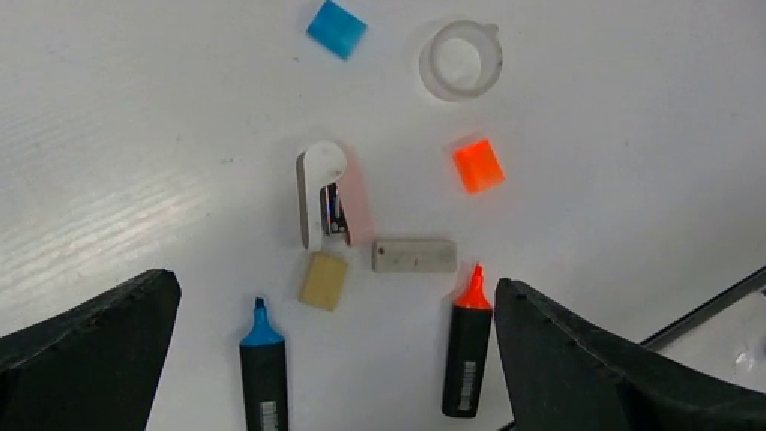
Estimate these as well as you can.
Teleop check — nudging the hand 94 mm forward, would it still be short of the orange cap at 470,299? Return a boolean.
true
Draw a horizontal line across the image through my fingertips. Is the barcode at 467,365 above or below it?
below
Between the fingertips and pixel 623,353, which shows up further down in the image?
pixel 623,353
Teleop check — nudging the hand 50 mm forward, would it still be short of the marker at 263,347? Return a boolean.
true
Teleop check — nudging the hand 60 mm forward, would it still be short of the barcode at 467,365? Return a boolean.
true
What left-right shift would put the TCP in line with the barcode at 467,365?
78 mm right
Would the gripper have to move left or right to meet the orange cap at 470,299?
right
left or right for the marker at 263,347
left
